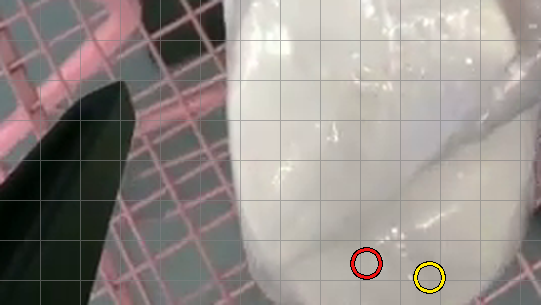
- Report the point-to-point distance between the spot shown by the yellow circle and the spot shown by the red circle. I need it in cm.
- 1.3 centimeters
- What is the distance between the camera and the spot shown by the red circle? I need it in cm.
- 13.1 centimeters
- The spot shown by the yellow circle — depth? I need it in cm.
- 12.9 centimeters
